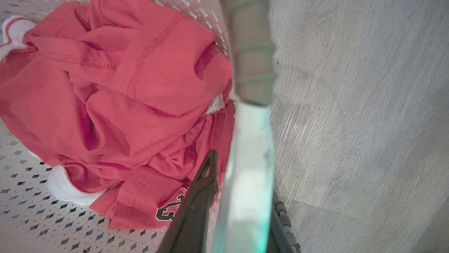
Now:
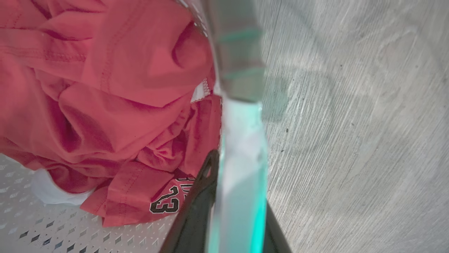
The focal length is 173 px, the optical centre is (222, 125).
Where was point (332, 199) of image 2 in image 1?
[300, 106]
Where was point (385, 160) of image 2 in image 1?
[325, 81]
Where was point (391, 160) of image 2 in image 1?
[328, 81]
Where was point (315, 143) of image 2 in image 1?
[293, 70]
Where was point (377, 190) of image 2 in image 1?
[323, 100]
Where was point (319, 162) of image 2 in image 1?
[294, 81]
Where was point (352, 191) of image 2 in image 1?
[311, 100]
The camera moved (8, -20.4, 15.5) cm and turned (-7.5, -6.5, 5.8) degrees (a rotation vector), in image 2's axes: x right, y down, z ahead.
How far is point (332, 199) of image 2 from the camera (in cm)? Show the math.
Match in image 1: (300, 106)
Lens distortion: small
Corrected for the turn = (300, 106) rotated by (7.5, 6.5, -5.8) degrees = (324, 71)
Shift in y = 71 - 199 = -128 px
Pixels from centre = 71 - 125 = -54 px
Depth = (focal length * move down - pixels from centre * move ahead) / shift = (173 * (-20.4) - (-54) * 15.5) / (-128) = (-3529.2 - (-837)) / (-128) = -2692.2 / (-128) = 21.0 cm
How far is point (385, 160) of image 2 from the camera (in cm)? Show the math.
Match in image 1: (325, 81)
Lens distortion: too large to triangulate
Depth by eye ≈ 17.5 cm
